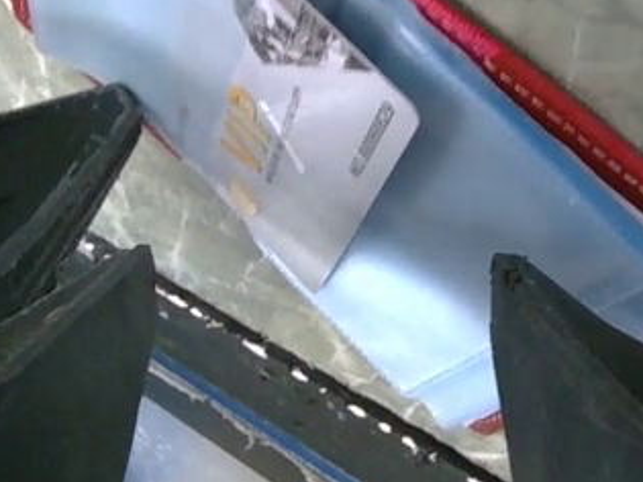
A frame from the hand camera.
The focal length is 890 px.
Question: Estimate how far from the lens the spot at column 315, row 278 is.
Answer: roughly 8.1 in

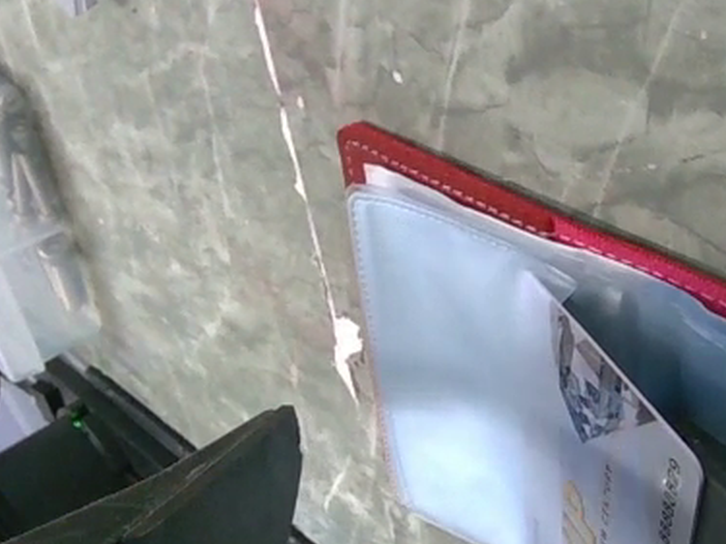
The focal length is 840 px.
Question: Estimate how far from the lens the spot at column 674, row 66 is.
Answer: roughly 4.4 in

